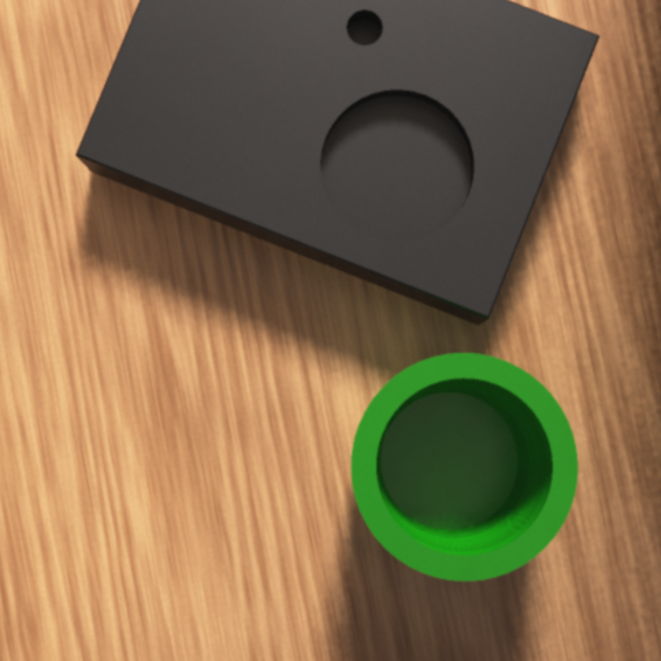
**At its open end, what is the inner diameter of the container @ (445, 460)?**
3 cm

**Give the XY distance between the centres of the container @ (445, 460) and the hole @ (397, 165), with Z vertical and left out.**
6 cm

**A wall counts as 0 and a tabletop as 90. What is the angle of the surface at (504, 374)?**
90 deg

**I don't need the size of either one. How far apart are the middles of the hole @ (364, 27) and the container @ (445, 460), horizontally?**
9 cm

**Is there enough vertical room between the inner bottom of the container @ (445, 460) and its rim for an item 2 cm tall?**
yes

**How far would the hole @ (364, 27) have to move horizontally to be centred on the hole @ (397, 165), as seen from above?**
3 cm

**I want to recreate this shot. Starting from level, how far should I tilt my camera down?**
86 deg

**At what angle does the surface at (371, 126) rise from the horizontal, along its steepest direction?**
0 deg

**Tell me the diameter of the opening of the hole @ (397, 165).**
3 cm

